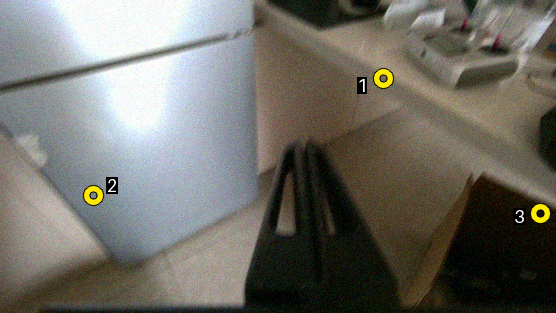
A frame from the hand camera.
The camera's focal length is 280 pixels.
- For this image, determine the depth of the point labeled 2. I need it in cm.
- ~80.0 centimeters
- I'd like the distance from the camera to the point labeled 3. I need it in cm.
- ~87.7 centimeters
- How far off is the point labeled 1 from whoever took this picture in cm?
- ~54.1 centimeters
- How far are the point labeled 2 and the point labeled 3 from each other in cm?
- ~135.0 centimeters
